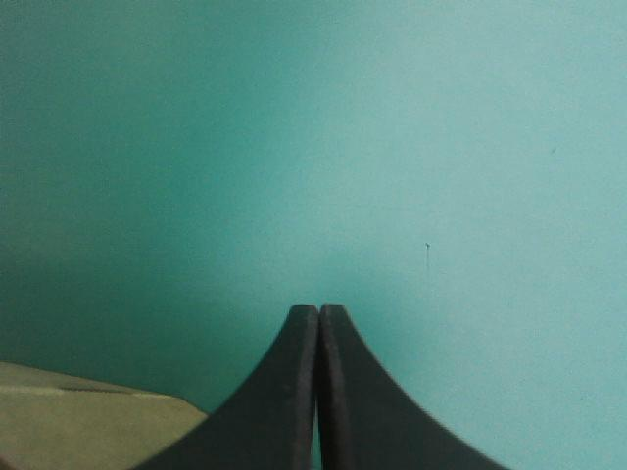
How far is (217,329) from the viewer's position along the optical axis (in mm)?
275

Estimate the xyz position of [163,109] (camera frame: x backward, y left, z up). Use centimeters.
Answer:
(-29.7, 9.1, 6.3)

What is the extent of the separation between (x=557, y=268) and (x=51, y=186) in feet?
0.97

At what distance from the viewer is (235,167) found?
28.9 centimetres

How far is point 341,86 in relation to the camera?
28.9 centimetres

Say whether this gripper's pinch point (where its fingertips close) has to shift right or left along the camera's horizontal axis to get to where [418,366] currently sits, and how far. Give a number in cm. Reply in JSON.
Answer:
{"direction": "right", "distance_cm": 5.6}

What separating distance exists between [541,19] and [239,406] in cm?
29.4

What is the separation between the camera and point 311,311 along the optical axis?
11.3 cm

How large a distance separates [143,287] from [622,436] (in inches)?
10.59

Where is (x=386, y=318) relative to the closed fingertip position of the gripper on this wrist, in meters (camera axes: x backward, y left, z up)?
(-0.145, -0.040, -0.027)

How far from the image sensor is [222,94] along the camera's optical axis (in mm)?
296

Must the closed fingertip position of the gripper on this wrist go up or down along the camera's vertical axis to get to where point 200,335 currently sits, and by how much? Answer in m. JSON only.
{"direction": "down", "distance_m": 0.038}

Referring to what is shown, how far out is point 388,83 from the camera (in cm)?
28.7

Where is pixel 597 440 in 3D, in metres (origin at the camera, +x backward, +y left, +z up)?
(-0.251, -0.146, -0.117)

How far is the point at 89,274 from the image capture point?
0.936ft

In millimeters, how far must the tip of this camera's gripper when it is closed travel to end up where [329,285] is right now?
152

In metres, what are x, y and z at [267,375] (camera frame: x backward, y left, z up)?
(-0.085, 0.008, -0.029)

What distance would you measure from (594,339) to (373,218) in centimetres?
13.1

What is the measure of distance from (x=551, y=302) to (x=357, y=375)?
214 millimetres

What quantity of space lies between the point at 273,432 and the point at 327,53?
0.26 m

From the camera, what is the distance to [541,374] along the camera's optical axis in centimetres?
25.7

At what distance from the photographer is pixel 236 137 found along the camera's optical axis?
0.29 meters
